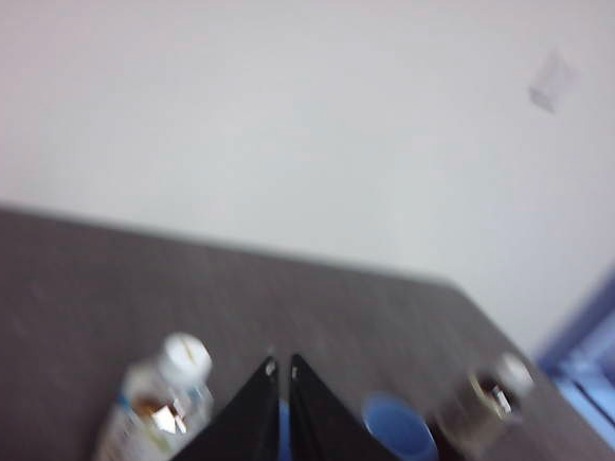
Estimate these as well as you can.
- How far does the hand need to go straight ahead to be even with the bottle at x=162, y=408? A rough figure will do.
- 0.16m
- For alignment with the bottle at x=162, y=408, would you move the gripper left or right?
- left
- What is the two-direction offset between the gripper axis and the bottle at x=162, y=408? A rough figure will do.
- 0.08m to the left, then 0.14m down
